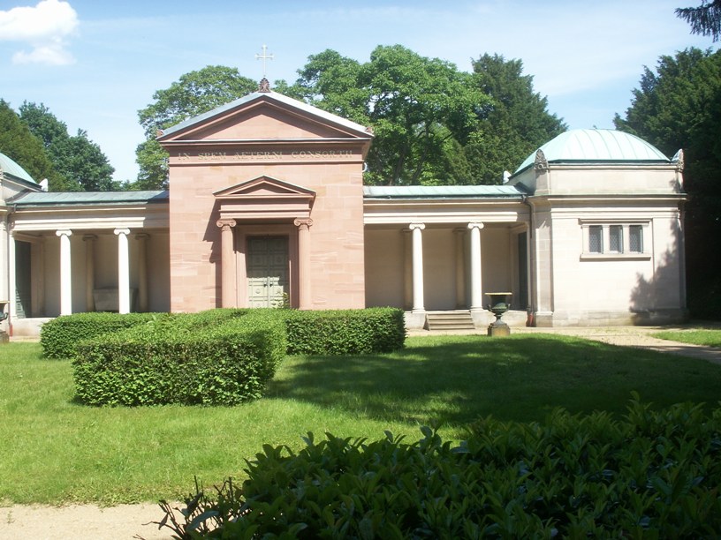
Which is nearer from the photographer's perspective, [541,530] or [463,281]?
[541,530]

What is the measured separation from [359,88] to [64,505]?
4120cm

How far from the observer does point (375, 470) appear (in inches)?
128

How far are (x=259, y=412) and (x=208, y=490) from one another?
118 inches

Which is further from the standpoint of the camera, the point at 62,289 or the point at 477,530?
the point at 62,289

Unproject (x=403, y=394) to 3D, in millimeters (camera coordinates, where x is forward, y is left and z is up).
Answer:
(10055, -671, -1957)

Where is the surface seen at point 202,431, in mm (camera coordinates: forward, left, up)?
(7898, 1939, -1994)

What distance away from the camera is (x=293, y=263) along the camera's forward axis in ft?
74.1

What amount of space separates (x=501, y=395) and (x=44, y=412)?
6.75 metres

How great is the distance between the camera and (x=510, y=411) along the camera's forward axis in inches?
340

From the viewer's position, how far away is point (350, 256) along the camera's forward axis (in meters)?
22.2

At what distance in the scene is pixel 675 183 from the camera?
2566 centimetres

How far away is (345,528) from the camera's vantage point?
263 cm

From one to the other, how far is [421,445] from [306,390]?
7.09 meters

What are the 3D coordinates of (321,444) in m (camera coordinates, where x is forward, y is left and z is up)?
(3.62, 0.22, -0.98)

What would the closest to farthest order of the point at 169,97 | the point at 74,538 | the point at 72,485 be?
the point at 74,538
the point at 72,485
the point at 169,97

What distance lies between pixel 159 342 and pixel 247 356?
1.37 m

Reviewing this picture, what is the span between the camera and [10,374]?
1309 cm

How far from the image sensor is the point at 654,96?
41.5m

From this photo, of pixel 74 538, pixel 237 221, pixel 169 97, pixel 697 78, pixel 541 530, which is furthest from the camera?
pixel 169 97

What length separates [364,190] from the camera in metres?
27.2

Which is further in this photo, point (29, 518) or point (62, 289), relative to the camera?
point (62, 289)

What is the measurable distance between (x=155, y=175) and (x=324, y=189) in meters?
26.7
